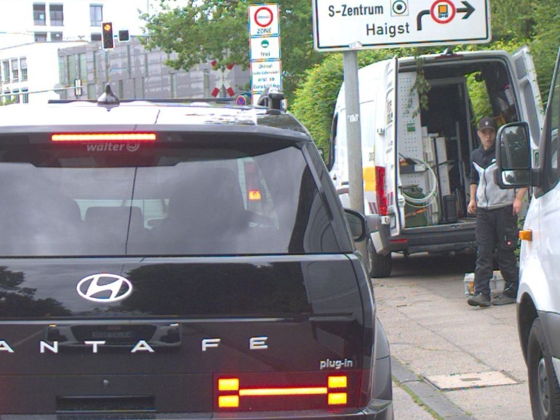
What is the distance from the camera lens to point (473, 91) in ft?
84.6

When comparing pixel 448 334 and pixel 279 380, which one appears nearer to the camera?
pixel 279 380

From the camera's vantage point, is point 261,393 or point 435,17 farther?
point 435,17

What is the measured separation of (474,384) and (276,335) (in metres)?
7.47

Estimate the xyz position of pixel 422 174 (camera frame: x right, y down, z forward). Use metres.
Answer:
(1.66, -0.41, 23.41)

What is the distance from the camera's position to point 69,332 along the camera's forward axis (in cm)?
589

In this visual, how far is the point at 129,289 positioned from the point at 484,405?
6.53 meters

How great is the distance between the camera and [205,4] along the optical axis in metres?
63.2

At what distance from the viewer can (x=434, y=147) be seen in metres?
23.4

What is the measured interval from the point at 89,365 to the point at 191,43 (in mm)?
59275

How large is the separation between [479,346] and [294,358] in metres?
9.82

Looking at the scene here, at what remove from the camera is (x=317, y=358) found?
599 cm

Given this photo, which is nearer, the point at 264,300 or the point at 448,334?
the point at 264,300

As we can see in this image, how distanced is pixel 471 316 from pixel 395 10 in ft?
17.6

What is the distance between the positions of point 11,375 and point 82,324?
0.28 m

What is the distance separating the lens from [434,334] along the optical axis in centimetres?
1701

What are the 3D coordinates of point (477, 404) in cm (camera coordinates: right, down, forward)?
(121, 118, 1241)

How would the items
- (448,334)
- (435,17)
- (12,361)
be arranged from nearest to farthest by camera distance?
(12,361), (448,334), (435,17)

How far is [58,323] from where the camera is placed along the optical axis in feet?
18.4

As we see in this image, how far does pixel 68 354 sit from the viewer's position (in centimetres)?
592

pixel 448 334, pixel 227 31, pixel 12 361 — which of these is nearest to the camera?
pixel 12 361

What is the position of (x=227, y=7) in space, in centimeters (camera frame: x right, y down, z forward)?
(-162, -620, 6175)

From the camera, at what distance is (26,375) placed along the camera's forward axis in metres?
6.00
